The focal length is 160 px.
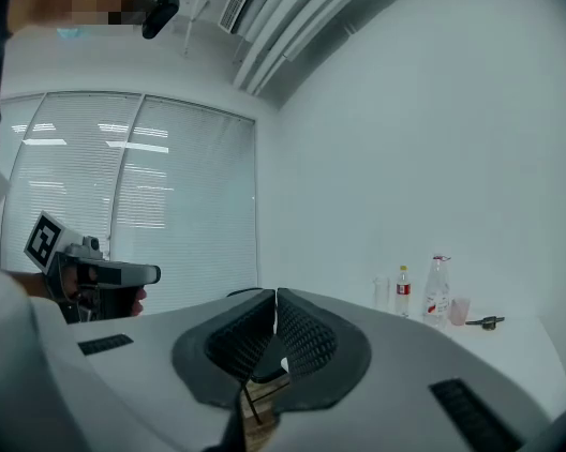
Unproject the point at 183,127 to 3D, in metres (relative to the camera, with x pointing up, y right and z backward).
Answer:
(0.844, -0.872, -1.128)

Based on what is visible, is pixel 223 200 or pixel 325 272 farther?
pixel 223 200

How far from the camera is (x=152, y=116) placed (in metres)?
0.981

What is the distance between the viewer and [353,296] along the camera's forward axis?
936 millimetres

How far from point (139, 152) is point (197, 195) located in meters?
0.604

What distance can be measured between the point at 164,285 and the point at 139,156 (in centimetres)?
99.7

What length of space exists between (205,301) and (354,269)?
1.072 m

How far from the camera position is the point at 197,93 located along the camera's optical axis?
3.934 ft

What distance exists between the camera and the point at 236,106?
1408 millimetres

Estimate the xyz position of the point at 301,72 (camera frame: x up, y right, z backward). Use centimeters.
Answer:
(167.8, 21.7, -132.4)

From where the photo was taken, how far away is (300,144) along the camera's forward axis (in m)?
1.365

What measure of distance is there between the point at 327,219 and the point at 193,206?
39.67 inches

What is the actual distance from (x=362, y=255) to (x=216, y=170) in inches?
49.94

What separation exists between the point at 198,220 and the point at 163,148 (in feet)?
2.201

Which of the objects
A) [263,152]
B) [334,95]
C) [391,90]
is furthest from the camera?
[263,152]

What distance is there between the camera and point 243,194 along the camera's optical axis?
136.7 centimetres

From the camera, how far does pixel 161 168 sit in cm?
102.8

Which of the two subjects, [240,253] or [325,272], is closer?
[325,272]

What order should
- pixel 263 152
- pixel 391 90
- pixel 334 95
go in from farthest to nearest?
pixel 263 152 > pixel 334 95 > pixel 391 90

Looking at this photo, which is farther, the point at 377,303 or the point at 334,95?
the point at 334,95

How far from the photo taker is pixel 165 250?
3.322ft

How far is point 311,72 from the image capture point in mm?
1199

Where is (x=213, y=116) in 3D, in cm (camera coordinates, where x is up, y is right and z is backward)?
(105.0, -67.0, -128.0)
